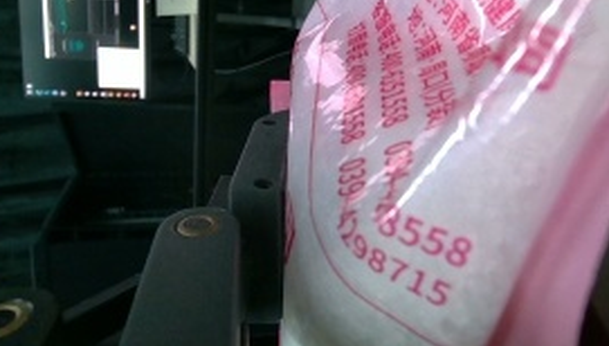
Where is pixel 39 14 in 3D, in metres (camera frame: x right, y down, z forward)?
(-0.896, -0.538, 1.668)

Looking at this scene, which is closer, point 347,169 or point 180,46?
point 347,169

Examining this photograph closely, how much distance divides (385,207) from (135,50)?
1829 mm

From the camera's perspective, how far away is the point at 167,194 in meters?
1.991

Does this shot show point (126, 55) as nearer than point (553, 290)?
No

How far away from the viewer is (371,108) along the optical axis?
0.254 ft

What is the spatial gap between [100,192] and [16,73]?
563 mm

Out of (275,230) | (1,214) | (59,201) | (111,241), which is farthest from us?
(1,214)

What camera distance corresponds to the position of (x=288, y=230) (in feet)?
0.274

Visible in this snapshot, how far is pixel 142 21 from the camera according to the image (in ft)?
5.516

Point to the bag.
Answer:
[421,160]

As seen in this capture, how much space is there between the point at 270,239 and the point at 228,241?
0.037ft

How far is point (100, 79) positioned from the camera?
5.755ft

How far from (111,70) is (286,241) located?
183.6cm

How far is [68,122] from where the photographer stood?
1852 millimetres

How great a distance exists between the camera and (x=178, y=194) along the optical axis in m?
1.994

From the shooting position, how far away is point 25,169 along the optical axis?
6.690 ft

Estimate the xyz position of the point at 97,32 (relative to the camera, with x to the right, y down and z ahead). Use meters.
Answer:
(-0.715, -0.489, 1.705)
